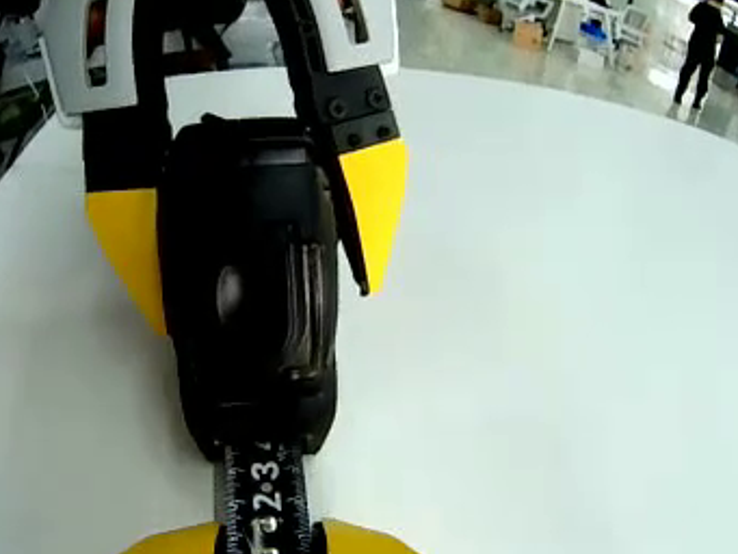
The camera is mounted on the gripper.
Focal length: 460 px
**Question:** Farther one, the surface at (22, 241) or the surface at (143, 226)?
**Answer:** the surface at (22, 241)

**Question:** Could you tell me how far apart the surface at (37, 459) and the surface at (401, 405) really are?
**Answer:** 136mm

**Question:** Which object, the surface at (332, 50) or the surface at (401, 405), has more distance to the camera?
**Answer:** the surface at (401, 405)

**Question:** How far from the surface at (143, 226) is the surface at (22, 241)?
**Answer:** 170mm

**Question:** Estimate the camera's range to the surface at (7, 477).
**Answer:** 114mm

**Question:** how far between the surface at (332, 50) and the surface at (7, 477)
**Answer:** 178mm

